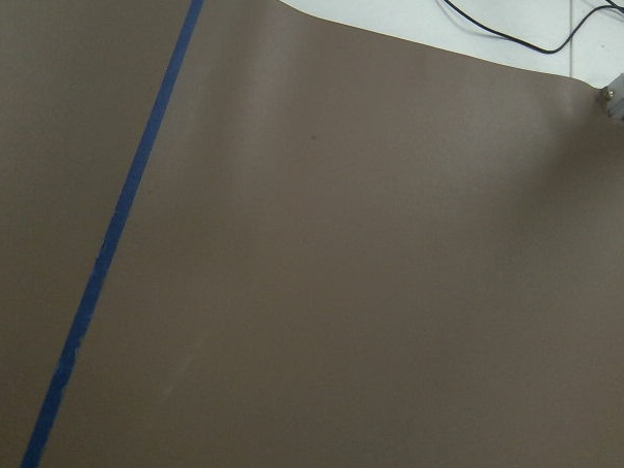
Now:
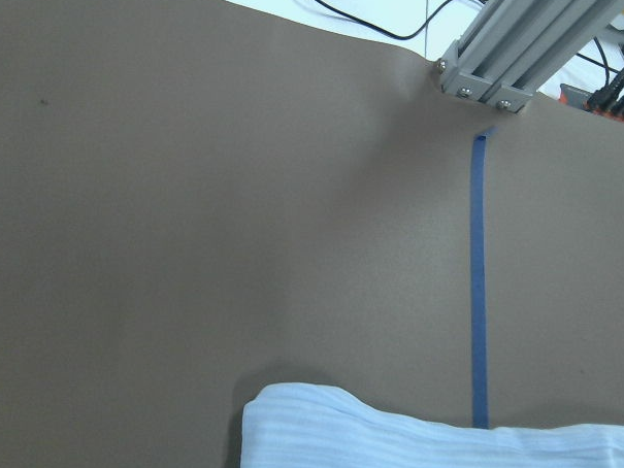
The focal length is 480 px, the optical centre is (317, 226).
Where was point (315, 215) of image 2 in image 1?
[511, 224]
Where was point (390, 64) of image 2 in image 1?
[562, 93]
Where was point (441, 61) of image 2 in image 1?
[609, 90]
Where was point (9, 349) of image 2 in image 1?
[318, 318]
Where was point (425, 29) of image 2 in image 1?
[570, 41]
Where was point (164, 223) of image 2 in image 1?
[404, 230]
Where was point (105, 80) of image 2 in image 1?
[351, 120]
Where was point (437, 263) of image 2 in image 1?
[609, 263]
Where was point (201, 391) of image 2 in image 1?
[443, 353]
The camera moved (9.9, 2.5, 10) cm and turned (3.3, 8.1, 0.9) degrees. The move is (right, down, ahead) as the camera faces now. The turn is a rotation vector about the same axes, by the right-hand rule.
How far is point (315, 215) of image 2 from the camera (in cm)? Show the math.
In image 1: (511, 224)
Lens distortion: small
Without the rotation = (511, 224) rotated by (-3.3, -8.1, -0.9) degrees = (436, 249)
Shift in x = 436 - 315 = 121 px
Pixels from centre = 436 - 317 = 119 px
Depth = (focal length × move right - pixels from centre × move ahead) / shift = (480 × 9.9 - 119 × 10) / 121 = (4752 - 1190) / 121 = 3562 / 121 = 29.4 cm
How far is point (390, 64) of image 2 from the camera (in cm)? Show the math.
In image 1: (562, 93)
Lens distortion: small
Without the rotation = (562, 93) rotated by (-3.3, -8.1, -0.9) degrees = (477, 126)
Shift in x = 477 - 390 = 87 px
Pixels from centre = 477 - 317 = 160 px
Depth = (focal length × move right - pixels from centre × move ahead) / shift = (480 × 9.9 - 160 × 10) / 87 = (4752 - 1600) / 87 = 3152 / 87 = 36.2 cm
